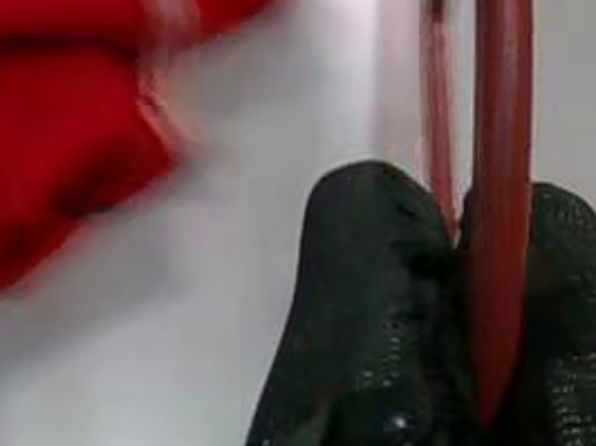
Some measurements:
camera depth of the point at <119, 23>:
31.8 centimeters
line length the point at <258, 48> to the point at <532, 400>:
35.8 centimeters
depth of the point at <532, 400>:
6.0 centimeters
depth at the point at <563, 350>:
6.2 centimeters
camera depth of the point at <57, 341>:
27.0 centimeters
